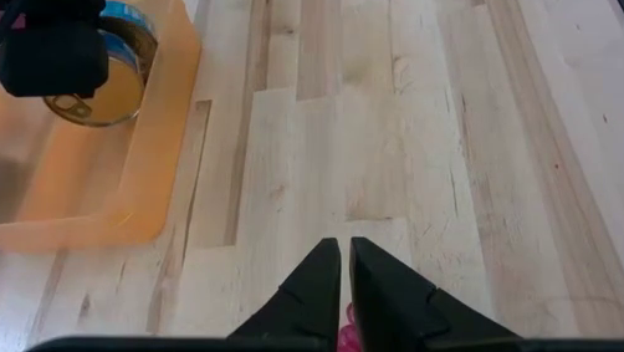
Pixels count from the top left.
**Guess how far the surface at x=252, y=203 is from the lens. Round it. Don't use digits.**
thirteen inches

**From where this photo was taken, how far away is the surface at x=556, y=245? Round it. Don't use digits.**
ten inches

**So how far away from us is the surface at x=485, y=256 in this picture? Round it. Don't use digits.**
ten inches

